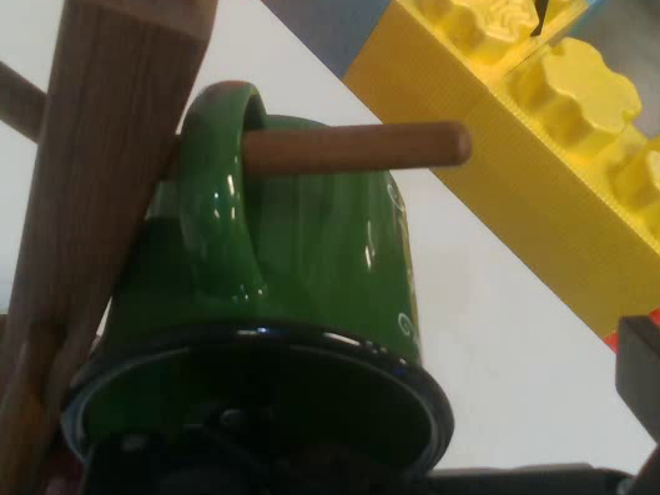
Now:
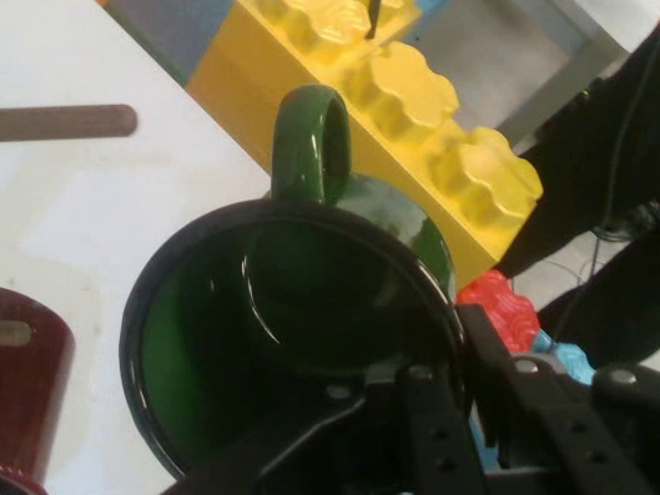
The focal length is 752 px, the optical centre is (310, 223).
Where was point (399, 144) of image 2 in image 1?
[575, 151]
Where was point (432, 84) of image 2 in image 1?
[612, 84]
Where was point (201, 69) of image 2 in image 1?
[351, 75]
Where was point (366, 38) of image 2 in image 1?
[532, 34]
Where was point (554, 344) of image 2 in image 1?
out of view
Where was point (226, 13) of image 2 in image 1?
[382, 13]
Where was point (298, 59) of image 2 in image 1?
[460, 59]
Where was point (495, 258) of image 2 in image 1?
out of view
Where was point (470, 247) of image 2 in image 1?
[658, 269]
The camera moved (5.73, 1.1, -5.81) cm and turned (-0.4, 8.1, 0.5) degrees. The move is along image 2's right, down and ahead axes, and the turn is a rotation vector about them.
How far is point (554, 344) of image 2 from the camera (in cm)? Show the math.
Match in image 1: out of view, so can't triangulate
Depth ≈ 104.3 cm
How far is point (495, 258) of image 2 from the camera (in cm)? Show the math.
Match in image 1: out of view, so can't triangulate
Depth ≈ 88.7 cm
